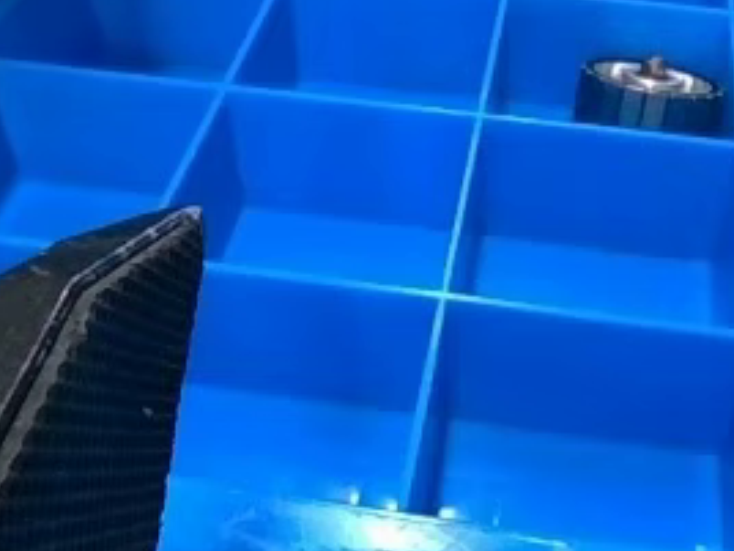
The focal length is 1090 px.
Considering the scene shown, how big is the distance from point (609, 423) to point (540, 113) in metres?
0.10

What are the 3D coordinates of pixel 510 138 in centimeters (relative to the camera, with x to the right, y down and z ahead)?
(3.0, -2.9, 22.2)

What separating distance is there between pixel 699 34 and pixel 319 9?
94 mm

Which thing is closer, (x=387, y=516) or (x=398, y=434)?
(x=387, y=516)

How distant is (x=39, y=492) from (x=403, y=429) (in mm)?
139

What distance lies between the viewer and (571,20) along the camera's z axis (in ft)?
0.84

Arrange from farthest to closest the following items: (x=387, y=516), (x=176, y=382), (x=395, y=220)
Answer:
(x=395, y=220) > (x=387, y=516) > (x=176, y=382)

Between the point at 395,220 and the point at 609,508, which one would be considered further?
the point at 395,220

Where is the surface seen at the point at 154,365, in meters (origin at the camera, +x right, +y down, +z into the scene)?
(-0.017, 0.007, 0.090)

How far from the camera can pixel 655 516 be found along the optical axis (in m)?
0.19

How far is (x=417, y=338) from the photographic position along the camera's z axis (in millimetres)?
193

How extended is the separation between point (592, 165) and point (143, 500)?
15.4 centimetres

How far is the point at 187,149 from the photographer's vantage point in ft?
0.78

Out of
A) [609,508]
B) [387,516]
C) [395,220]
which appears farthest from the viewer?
[395,220]

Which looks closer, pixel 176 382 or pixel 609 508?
pixel 176 382

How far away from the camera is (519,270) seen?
0.759 ft

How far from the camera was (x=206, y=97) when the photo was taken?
229mm

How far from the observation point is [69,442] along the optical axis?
0.07 meters

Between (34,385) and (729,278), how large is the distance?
169mm

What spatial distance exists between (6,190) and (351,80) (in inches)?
3.37

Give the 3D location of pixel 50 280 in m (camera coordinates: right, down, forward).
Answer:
(-0.023, 0.000, 0.080)

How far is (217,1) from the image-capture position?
0.881ft

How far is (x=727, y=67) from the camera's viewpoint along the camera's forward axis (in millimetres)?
247
